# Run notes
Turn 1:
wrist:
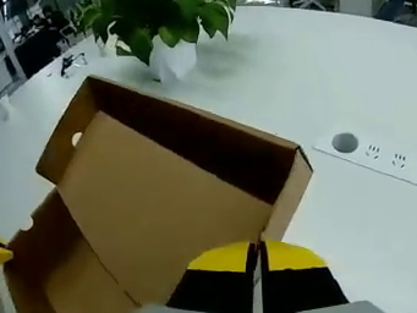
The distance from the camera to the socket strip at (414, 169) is 26.9 cm.
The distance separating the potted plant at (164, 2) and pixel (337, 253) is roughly 52.5 cm.
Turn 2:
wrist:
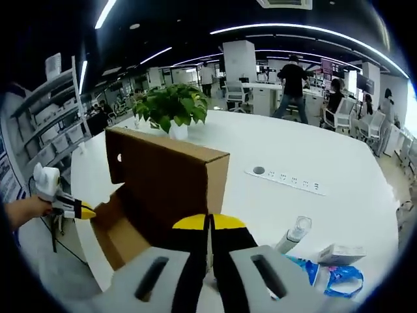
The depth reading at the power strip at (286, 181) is 37.9 cm.
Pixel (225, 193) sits 37.8 cm from the camera.
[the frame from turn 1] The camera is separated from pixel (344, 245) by 24.7 cm.
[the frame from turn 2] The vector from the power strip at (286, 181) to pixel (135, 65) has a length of 704.3 cm.
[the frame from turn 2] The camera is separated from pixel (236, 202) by 34.9 cm.
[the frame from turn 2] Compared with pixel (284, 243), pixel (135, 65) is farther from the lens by 453.9 cm.
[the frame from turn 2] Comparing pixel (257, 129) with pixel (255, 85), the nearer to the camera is pixel (257, 129).
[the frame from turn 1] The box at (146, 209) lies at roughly 21.6 cm from the camera.
